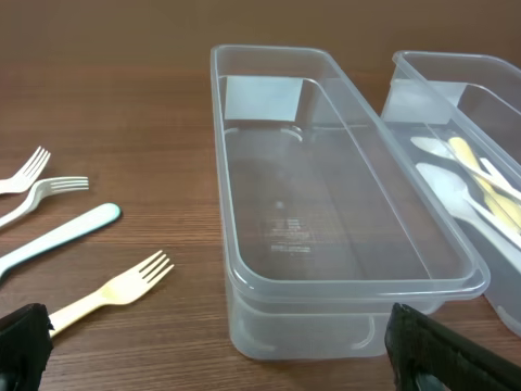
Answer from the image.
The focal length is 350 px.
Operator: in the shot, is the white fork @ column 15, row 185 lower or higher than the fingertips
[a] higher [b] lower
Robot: [a] higher
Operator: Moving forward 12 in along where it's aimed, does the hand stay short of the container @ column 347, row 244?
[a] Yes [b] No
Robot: [b] No
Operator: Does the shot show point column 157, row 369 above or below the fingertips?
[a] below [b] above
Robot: [a] below
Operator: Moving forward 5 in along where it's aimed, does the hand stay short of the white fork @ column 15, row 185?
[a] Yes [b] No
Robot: [a] Yes
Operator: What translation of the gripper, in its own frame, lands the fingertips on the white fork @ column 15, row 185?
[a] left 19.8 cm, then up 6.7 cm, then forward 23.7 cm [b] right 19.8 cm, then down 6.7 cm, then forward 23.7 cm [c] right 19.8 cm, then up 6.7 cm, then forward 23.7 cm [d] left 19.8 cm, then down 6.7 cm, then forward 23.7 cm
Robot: [d] left 19.8 cm, then down 6.7 cm, then forward 23.7 cm
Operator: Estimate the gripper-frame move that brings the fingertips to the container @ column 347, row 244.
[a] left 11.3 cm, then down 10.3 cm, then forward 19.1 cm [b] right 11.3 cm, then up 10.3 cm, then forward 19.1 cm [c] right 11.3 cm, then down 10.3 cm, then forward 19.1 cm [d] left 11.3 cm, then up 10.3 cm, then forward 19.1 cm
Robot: [c] right 11.3 cm, then down 10.3 cm, then forward 19.1 cm
